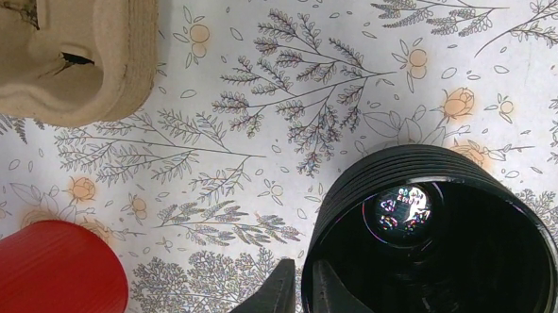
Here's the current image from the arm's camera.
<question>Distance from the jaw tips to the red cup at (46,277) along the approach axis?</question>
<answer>~0.053 metres</answer>
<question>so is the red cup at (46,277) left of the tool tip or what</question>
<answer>yes</answer>
